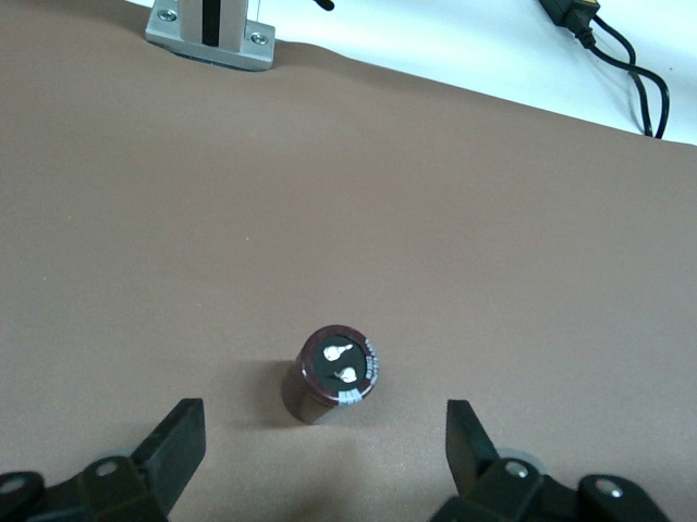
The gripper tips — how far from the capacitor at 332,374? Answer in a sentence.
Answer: Distance from the claw tips to the capacitor at 332,374 is estimated at 2.7 centimeters.
